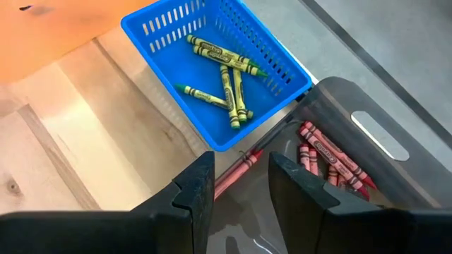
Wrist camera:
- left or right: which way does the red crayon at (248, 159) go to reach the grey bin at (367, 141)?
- right
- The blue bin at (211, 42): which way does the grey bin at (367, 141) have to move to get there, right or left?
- left
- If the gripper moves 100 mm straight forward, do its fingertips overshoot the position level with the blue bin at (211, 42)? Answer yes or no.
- no
